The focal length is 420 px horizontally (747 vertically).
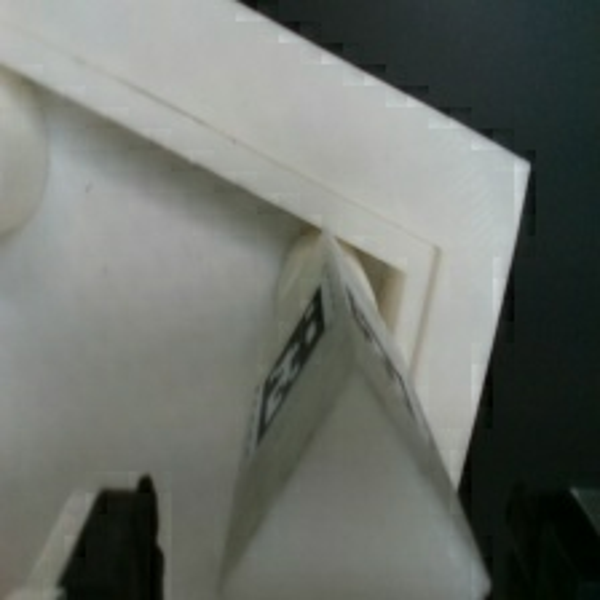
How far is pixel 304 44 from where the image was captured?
113 mm

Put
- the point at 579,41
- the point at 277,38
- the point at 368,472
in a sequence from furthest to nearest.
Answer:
the point at 579,41
the point at 277,38
the point at 368,472

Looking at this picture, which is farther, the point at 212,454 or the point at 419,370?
the point at 212,454

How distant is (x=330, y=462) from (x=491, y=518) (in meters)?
0.130

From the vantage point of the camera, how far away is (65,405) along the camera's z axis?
0.156 m

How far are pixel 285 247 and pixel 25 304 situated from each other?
93 mm

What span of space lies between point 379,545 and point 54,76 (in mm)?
108

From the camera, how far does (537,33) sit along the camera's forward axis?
141 mm

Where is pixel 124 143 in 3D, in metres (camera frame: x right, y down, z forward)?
(-0.060, -0.029, 0.142)

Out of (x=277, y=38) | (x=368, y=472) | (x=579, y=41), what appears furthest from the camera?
(x=579, y=41)

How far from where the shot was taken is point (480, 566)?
0.067m

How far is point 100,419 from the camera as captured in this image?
0.157 metres

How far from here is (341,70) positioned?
0.114 meters

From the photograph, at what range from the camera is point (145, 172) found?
144 millimetres

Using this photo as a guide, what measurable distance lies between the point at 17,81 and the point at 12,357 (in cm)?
5.9

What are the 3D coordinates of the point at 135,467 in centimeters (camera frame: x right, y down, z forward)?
(-6.3, 3.6, 15.9)

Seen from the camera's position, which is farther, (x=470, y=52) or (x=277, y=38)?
(x=470, y=52)

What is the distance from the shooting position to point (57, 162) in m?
0.143

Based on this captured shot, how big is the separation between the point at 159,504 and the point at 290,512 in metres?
0.114

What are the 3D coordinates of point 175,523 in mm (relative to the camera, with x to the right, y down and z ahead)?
(-49, 49, 162)

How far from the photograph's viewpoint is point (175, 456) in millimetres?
158

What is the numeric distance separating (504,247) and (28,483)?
173 mm

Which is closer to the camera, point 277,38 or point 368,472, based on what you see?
point 368,472
